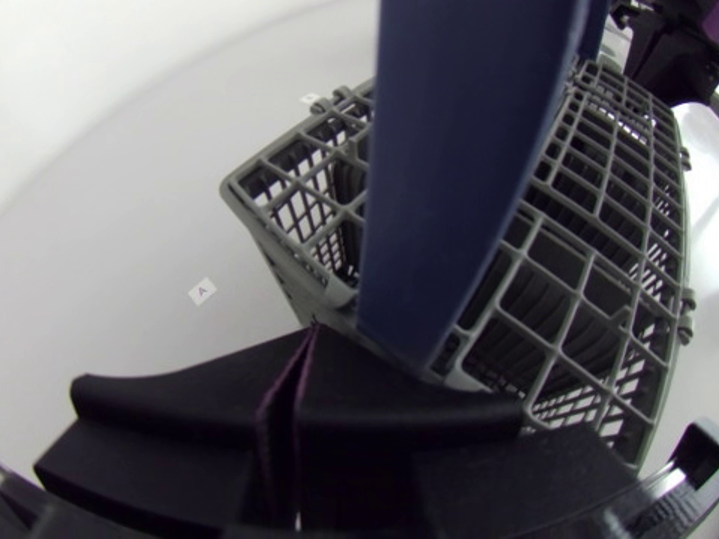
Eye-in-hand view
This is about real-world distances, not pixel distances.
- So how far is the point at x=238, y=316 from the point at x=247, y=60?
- ~387 millimeters
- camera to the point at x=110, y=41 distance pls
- ~298 millimeters
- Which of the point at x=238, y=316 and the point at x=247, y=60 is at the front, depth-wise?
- the point at x=238, y=316
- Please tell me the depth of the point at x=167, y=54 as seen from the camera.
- ~386 millimeters
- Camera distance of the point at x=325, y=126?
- ~148 millimeters
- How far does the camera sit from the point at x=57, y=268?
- ~229 millimeters
